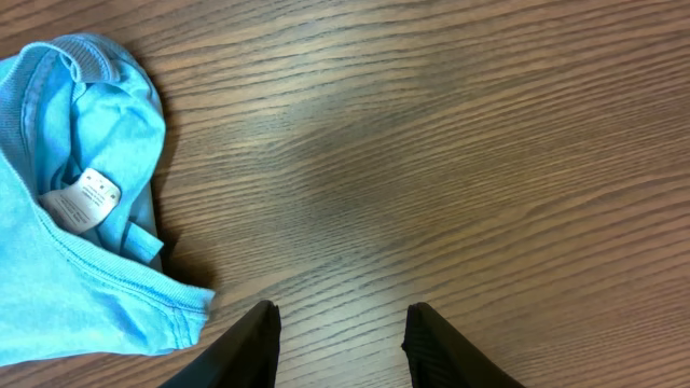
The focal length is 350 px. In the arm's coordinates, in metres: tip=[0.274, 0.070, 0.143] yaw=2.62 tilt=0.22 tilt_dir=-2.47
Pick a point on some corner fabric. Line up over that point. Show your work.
Corner fabric: at (90, 301)
Going straight down, the gripper lands at: (325, 194)
Offset right in the image ≈ -0.147 m
Offset up in the image ≈ -0.057 m
Image right, in the arm's axes = (cos(yaw), sin(yaw)) = (cos(2.62), sin(2.62)) = (-0.867, 0.498)
Image up, in the arm's axes = (-sin(yaw), cos(yaw)) = (-0.498, -0.867)
Move = offset right × image right + offset up × image up = -0.147 × (-0.867, 0.498) + (-0.057) × (-0.498, -0.867) = (0.156, -0.024) m
Goal = tip + move = (0.274, 0.070) + (0.156, -0.024) = (0.430, 0.046) m
Distance to move = √(0.156² + (-0.024)²) = 0.158 m
Already lined up (within 0.02 m)? 0.158 ≥ 0.02, so no
